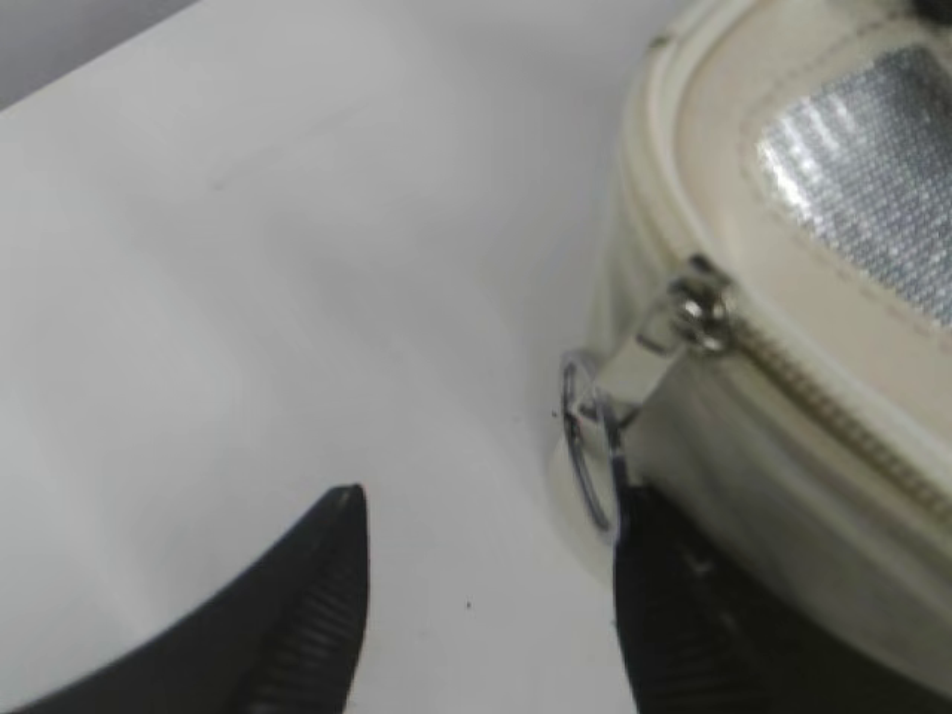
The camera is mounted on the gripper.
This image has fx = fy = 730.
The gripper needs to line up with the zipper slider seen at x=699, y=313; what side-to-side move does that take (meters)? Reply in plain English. To line the gripper up with the zipper slider seen at x=699, y=313, it needs to move 0.022 meters right.
